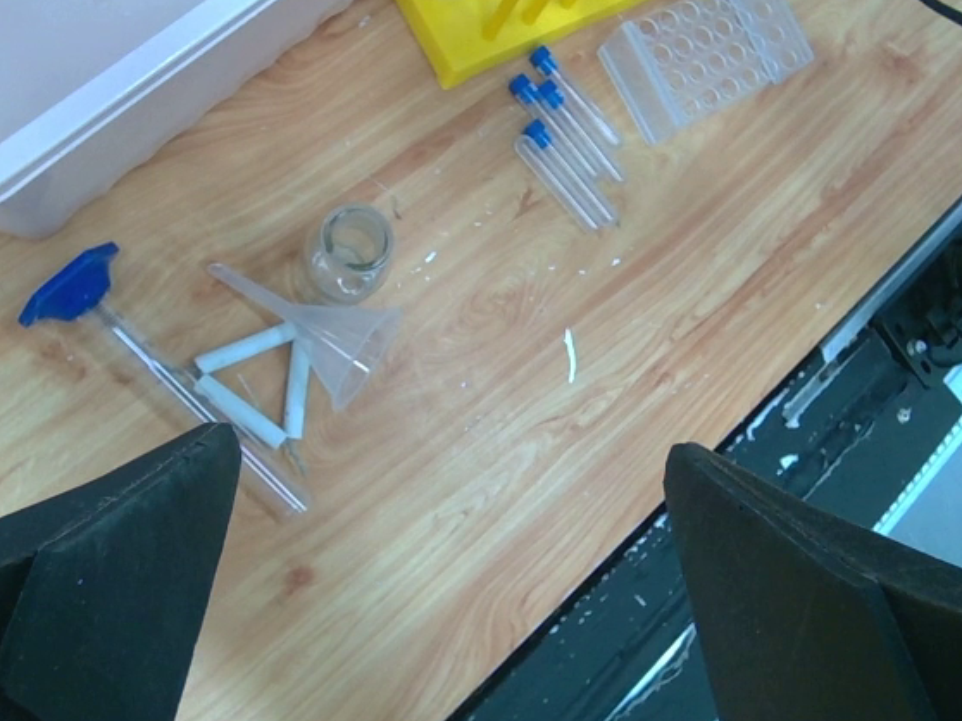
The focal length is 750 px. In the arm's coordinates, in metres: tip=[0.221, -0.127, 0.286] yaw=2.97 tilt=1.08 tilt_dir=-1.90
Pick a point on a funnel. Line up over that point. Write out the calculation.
Funnel: at (343, 333)
Spot straight below the gripper: (312, 473)
Error right in the image ≈ 0.010 m
Error up in the image ≈ 0.075 m
Image right, in the arm's axes = (cos(yaw), sin(yaw)) = (cos(2.97), sin(2.97)) = (-0.985, 0.171)
Image up, in the arm's axes = (-sin(yaw), cos(yaw)) = (-0.171, -0.985)
Move = error right × image right + error up × image up = 0.010 × (-0.985, 0.171) + 0.075 × (-0.171, -0.985) = (-0.023, -0.072) m
New position = tip + move = (0.221, -0.127) + (-0.023, -0.072) = (0.198, -0.199) m
Length of the move = √((-0.023)² + (-0.072)²) = 0.076 m
Lined up before the move (within 0.02 m)? 0.076 ≥ 0.02, so no
